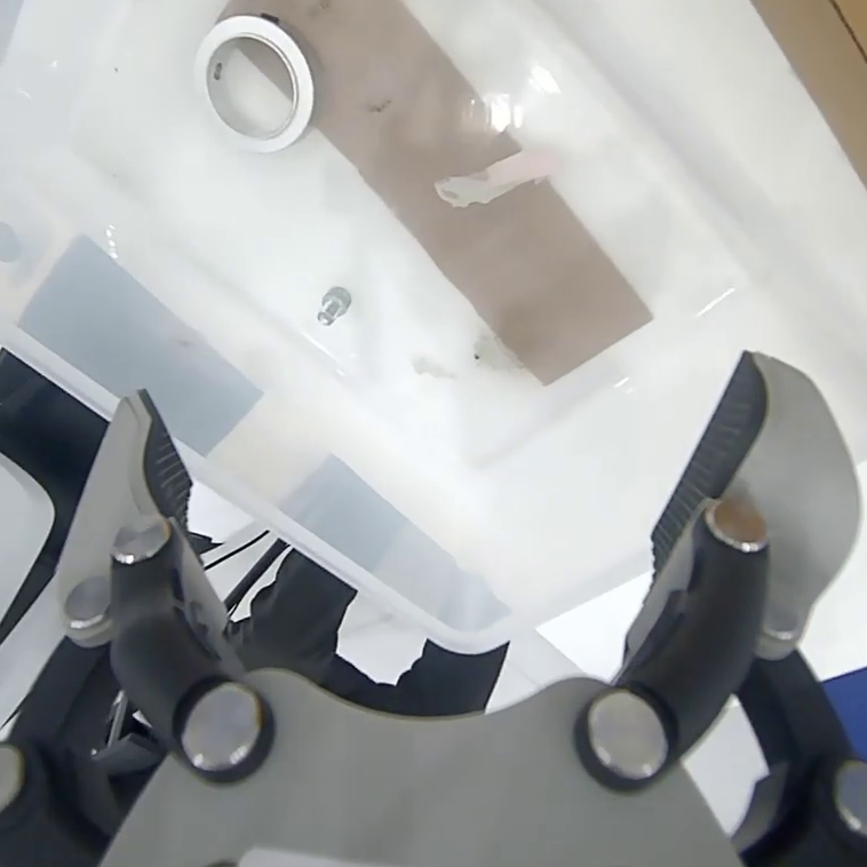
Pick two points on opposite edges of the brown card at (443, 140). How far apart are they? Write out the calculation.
Physical size ≈ 5.6 cm
Endpoints: (378, 195), (484, 106)
Apparent size = √((484 - 378)² + (195 - 106)²) = 138 px
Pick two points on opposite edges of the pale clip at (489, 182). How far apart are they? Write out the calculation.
Physical size ≈ 4.7 cm
Endpoints: (444, 199), (553, 158)
Apparent size = √((553 - 444)² + (199 - 158)²) = 116 px
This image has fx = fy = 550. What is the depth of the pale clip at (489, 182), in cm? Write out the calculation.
Distance from the camera = focal length × physical size / apparent size = 550 × 4.7 / 116 = 22.3 cm
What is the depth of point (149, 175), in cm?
24.9
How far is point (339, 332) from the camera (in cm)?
27.8
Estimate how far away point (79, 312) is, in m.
0.214
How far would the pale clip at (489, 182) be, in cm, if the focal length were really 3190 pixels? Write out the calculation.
Distance from the camera = focal length × physical size / apparent size = 3190 × 4.7 / 116 = 129.2 cm
